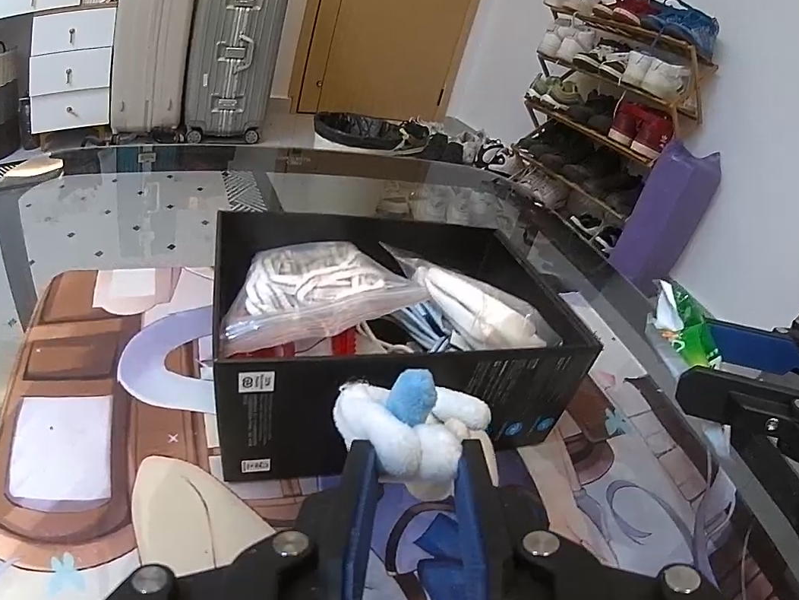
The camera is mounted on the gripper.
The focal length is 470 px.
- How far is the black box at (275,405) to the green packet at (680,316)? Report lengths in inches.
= 6.6
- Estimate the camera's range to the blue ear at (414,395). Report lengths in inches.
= 4.9
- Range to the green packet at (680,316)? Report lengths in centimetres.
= 17.7
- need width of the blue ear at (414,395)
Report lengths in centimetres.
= 1.2
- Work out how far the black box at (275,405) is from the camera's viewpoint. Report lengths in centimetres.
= 16.6
